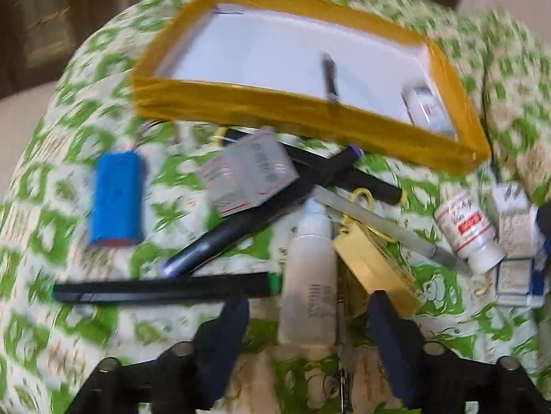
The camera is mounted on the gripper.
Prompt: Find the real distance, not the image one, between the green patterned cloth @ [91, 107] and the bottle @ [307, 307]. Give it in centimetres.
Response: 24.9 centimetres

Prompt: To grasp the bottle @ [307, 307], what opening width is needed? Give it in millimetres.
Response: 28 millimetres

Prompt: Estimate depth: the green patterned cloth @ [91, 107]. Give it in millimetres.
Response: 168 millimetres

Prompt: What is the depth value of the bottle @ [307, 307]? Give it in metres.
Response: 0.128 metres

